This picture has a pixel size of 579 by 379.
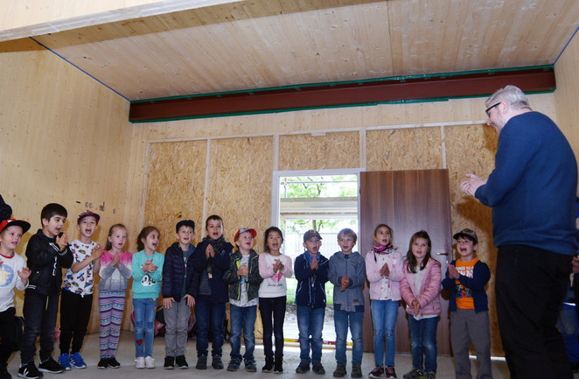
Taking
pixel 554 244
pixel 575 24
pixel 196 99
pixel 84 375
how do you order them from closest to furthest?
pixel 554 244 → pixel 84 375 → pixel 575 24 → pixel 196 99

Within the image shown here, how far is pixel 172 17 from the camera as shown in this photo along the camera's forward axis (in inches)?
180

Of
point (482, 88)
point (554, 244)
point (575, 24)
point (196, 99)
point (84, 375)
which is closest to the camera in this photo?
point (554, 244)

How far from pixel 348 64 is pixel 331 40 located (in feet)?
2.00

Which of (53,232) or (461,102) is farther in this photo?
(461,102)

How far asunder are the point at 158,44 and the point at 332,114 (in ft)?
7.93

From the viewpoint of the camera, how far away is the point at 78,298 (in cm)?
401

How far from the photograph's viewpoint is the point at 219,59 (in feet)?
17.8

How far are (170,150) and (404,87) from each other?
141 inches

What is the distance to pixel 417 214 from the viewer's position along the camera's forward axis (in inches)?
203

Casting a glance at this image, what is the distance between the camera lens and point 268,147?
6107 mm

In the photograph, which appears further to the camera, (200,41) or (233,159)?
(233,159)

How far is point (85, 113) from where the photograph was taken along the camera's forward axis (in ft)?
19.4

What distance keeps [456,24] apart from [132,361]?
190 inches

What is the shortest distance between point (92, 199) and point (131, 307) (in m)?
1.64

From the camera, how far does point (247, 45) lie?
200 inches

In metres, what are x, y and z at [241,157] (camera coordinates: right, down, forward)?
(-0.69, -0.47, 6.19)

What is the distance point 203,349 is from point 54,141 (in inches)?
131

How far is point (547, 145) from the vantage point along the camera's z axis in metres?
1.91

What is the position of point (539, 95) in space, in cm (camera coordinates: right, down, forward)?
(317, -119, 522)

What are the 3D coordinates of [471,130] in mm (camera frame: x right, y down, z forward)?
(2363, -756, 5349)

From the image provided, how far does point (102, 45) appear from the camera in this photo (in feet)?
16.9

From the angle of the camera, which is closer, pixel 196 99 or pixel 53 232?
pixel 53 232
